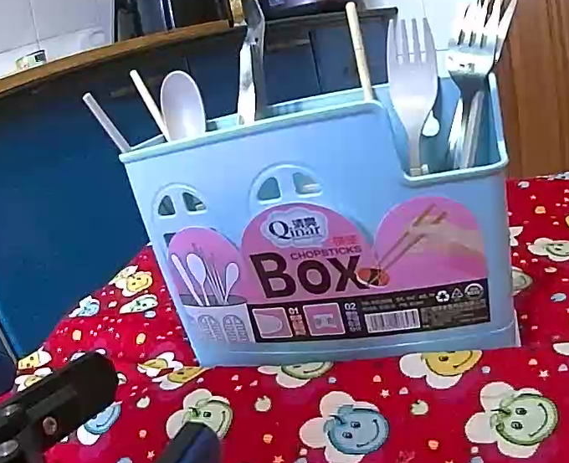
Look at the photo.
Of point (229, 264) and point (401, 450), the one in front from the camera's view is point (401, 450).
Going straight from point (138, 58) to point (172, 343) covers 57 cm.
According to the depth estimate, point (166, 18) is 101 cm from the camera.
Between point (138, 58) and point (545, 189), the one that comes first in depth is point (545, 189).
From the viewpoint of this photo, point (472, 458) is 18 cm away.
